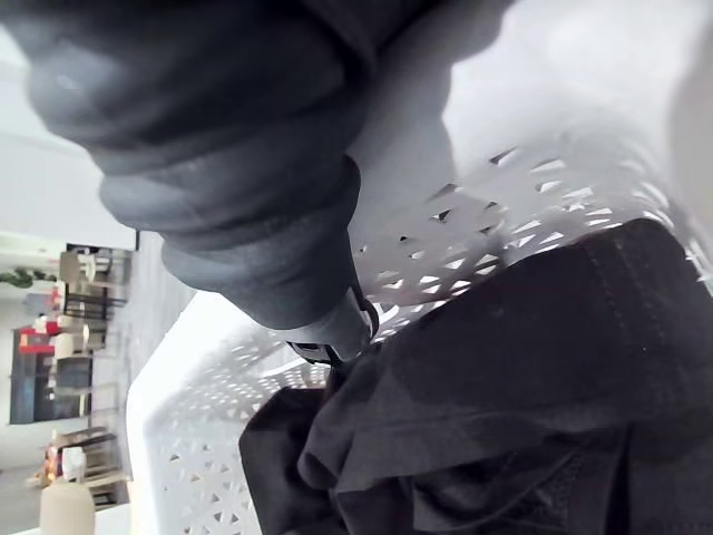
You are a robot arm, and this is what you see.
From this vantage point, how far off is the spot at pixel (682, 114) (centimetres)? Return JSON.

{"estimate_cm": 6.8}

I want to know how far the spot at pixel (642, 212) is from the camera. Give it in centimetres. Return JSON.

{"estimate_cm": 10.1}

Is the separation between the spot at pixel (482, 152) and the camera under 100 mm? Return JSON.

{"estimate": true}

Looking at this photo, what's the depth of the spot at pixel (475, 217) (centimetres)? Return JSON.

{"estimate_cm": 9.5}

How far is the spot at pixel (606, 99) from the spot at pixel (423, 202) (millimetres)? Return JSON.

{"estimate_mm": 42}

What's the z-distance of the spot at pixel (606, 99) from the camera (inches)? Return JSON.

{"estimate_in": 2.8}

